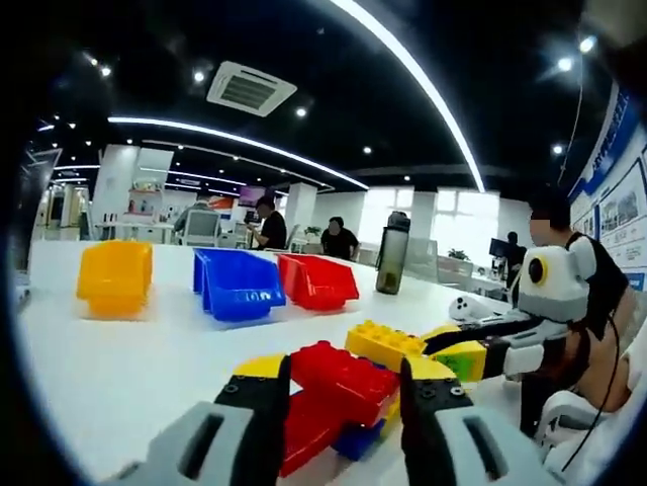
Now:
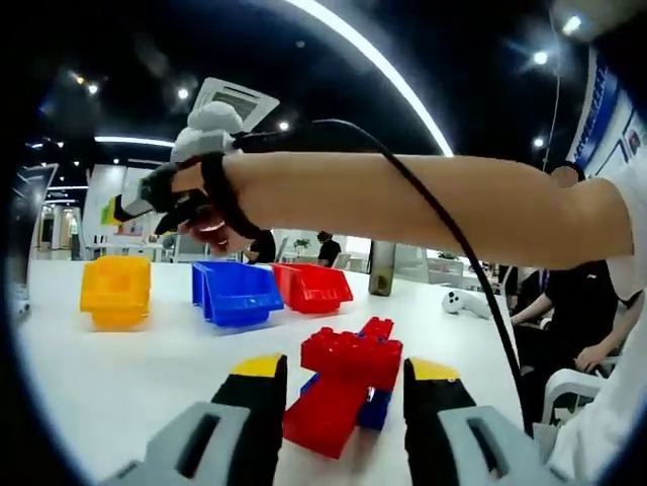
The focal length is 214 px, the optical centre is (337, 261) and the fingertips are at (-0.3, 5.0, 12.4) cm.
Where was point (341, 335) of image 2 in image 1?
[335, 352]
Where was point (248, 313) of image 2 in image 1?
[248, 307]
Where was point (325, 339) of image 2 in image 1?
[317, 355]
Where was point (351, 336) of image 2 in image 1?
[345, 355]
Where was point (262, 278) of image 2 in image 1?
[265, 271]
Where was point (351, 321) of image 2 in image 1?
[355, 321]
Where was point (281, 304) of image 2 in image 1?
[283, 299]
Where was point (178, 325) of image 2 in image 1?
[177, 316]
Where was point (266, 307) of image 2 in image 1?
[267, 302]
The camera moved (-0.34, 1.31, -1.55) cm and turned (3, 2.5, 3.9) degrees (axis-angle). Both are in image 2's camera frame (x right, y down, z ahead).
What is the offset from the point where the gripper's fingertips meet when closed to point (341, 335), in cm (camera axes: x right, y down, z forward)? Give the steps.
Same point in image 1: (335, 352)
Lens distortion: too large to triangulate
Depth by eye ≈ 14.3 cm
Right of the camera ≈ 0.3 cm
Down from the camera ≈ 5.1 cm
From the fingertips = (right, down, depth) − fingertips = (0.3, 5.1, 14.3) − (-0.3, 5.0, 12.4) = (0.6, 0.1, 1.9) cm
Between the fingers? no
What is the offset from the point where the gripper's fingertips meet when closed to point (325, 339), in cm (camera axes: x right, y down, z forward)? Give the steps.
Same point in image 1: (317, 355)
Lens distortion: too large to triangulate
Depth by eye ≈ 13.4 cm
Right of the camera ≈ -0.8 cm
Down from the camera ≈ 5.1 cm
From the fingertips = (right, down, depth) − fingertips = (-0.8, 5.1, 13.4) − (-0.3, 5.0, 12.4) = (-0.5, 0.1, 1.0) cm
Between the fingers? maybe
